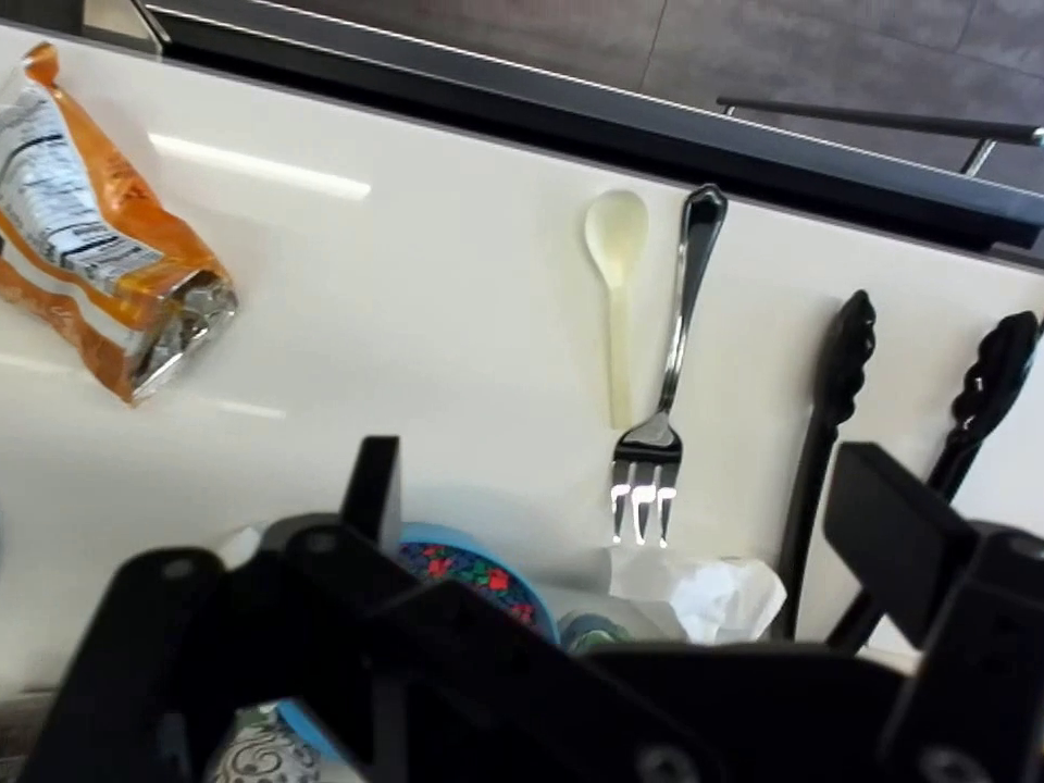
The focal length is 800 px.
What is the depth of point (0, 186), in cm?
36.9
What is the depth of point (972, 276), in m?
0.46
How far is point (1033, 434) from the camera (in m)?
0.49
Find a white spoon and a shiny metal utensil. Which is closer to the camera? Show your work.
White spoon: pixel (617, 213), depth ≈ 43.6 cm
Shiny metal utensil: pixel (646, 463), depth ≈ 49.0 cm
Comparison: 43.6 < 49.0
Closer: white spoon
